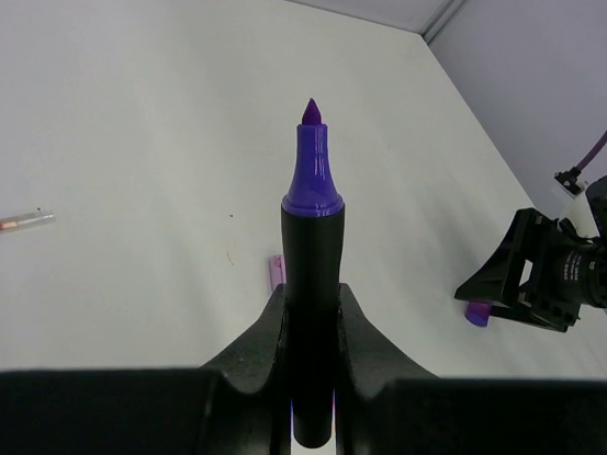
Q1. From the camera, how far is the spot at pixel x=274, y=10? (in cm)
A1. 64 cm

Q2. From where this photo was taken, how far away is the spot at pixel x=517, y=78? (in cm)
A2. 78 cm

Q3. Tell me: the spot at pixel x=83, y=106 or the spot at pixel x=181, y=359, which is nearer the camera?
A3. the spot at pixel x=181, y=359

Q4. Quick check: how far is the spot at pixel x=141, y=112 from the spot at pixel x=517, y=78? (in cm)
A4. 68 cm

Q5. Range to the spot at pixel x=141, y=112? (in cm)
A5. 41 cm

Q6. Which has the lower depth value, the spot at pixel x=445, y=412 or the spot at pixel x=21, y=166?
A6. the spot at pixel x=445, y=412

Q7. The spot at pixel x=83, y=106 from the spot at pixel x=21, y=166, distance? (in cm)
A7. 8 cm

